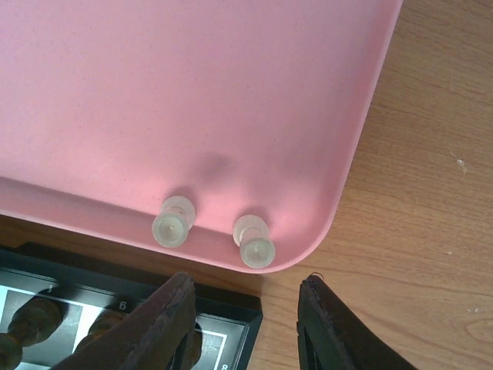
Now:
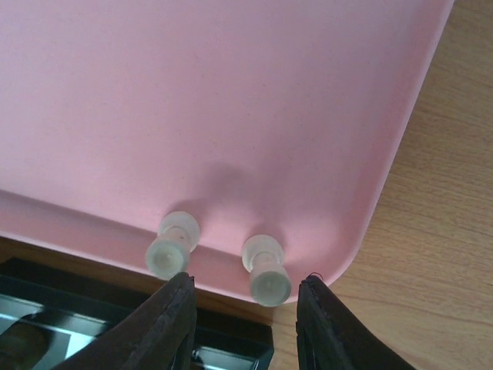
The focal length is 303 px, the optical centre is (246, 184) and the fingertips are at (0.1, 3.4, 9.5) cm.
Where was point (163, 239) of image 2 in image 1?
[166, 212]
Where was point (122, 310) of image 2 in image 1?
[129, 283]
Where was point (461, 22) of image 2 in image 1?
[407, 33]
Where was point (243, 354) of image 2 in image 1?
[235, 319]
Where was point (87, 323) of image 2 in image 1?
[98, 295]
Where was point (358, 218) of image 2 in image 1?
[331, 197]
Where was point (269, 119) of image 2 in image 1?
[253, 115]
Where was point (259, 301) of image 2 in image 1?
[247, 266]
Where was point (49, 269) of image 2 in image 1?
[61, 251]
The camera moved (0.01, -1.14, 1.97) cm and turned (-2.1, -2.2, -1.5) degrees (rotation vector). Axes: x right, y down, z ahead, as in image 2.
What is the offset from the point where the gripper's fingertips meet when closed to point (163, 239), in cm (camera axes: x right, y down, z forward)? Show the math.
In image 1: (166, 212)
Lens distortion: small
Corrected for the turn = (166, 212) rotated by (2.1, 2.2, 1.5) degrees = (178, 199)
Shift in y = 199 - 239 = -40 px
Pixels from centre = 199 - 184 = 15 px
Depth = (focal length × move down - pixels from centre × move ahead) / shift = (303 × (-1.14) - 15 × 1.97) / (-40) = (-345.42 - 29.55) / (-40) = -374.97 / (-40) = 9.4 cm
Right of the camera = (x - centre x) × depth / focal length = (163 - 246) × 9.4 / 303 = -2.6 cm
Down from the camera = (y - centre y) × depth / focal length = (239 - 184) × 9.4 / 303 = 1.7 cm
From the fingertips = (right, down, depth) - fingertips = (-2.6, 1.7, 9.4) - (0.1, 3.4, 9.5) = (-2.7, -1.7, -0.1) cm
Is that point where the fingertips would close? maybe
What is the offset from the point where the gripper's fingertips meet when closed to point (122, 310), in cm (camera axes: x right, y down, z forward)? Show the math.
In image 1: (129, 283)
Lens distortion: small
Corrected for the turn = (129, 283) rotated by (2.1, 2.2, 1.5) degrees = (141, 267)
Shift in y = 267 - 310 = -43 px
Pixels from centre = 267 - 184 = 83 px
Depth = (focal length × move down - pixels from centre × move ahead) / shift = (303 × (-1.14) - 83 × 1.97) / (-43) = (-345.42 - 163.51) / (-43) = -508.93 / (-43) = 11.8 cm
Right of the camera = (x - centre x) × depth / focal length = (122 - 246) × 11.8 / 303 = -4.8 cm
Down from the camera = (y - centre y) × depth / focal length = (310 - 184) × 11.8 / 303 = 4.9 cm
From the fingertips = (right, down, depth) - fingertips = (-4.8, 4.9, 11.8) - (0.1, 3.4, 9.5) = (-4.9, 1.5, 2.3) cm
Is that point where the fingertips would close? no
